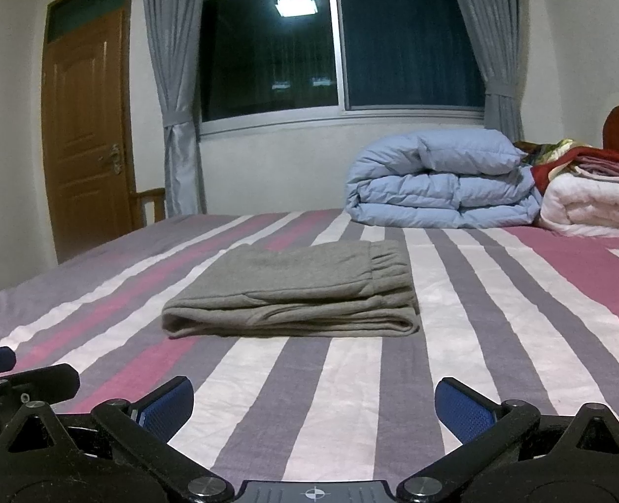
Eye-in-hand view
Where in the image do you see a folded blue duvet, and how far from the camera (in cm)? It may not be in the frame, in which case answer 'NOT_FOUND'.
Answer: (438, 180), 91.6 cm
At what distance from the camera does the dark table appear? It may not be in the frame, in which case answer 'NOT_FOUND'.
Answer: NOT_FOUND
